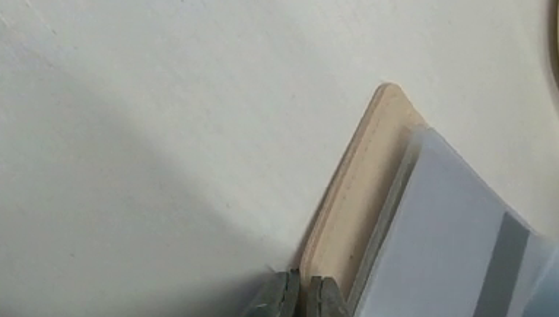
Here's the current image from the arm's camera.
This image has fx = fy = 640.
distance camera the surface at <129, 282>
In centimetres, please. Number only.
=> 12.3
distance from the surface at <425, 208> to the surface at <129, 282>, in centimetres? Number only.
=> 9.2
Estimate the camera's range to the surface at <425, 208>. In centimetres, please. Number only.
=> 18.0
